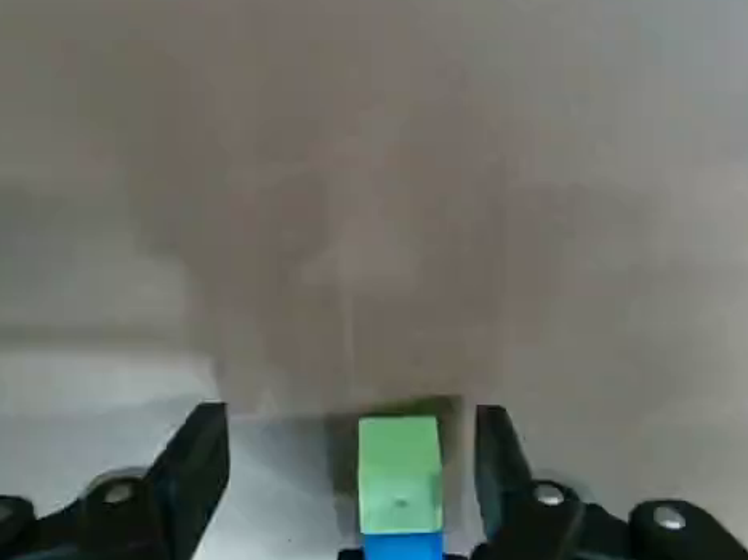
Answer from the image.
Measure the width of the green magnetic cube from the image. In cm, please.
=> 1.8 cm
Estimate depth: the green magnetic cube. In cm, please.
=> 14.4 cm
